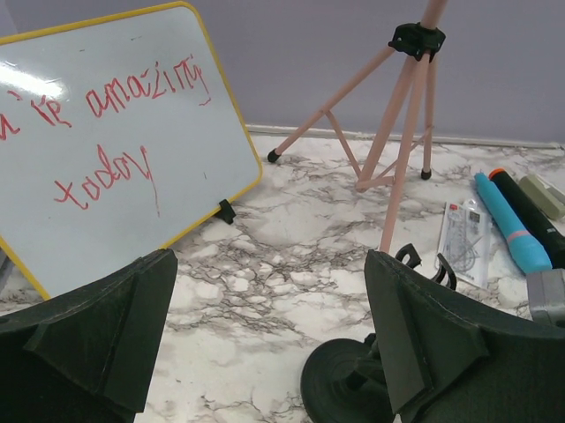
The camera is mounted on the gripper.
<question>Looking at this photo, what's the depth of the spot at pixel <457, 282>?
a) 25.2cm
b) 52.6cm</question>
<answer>b</answer>
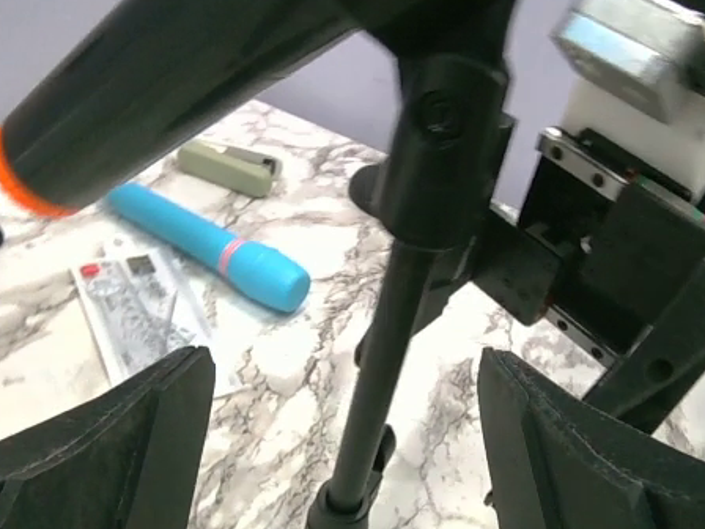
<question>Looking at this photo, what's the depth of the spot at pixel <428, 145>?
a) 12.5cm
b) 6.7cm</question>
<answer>a</answer>
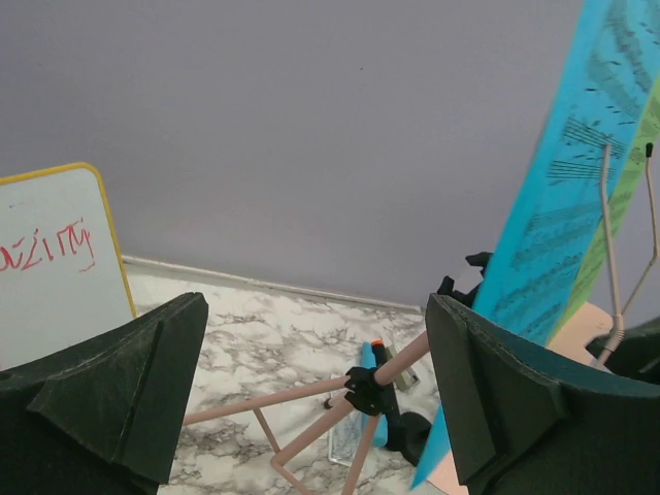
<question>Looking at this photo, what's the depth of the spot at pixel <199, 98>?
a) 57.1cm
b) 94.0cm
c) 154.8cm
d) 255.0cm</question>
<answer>a</answer>
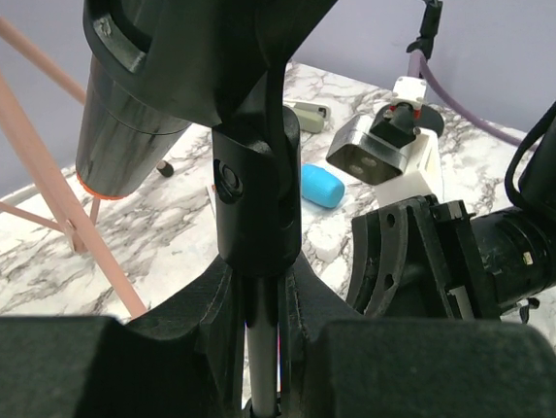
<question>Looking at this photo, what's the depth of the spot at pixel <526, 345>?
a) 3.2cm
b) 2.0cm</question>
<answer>a</answer>
